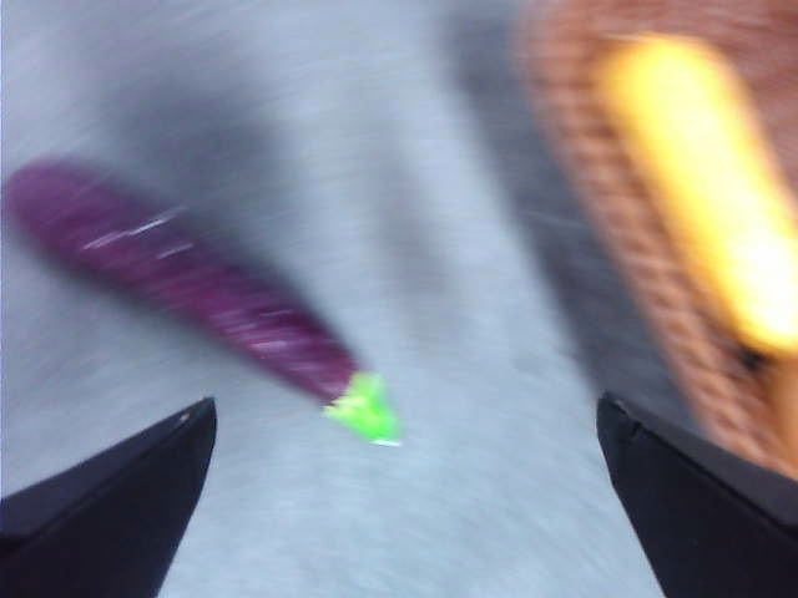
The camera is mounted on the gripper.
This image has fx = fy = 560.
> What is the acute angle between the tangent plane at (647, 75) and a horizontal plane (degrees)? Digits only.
41
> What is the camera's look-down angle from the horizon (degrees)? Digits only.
69
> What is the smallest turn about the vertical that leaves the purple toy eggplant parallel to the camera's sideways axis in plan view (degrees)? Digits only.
29
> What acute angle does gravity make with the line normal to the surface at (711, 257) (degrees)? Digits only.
47
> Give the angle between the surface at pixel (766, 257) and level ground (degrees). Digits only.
29
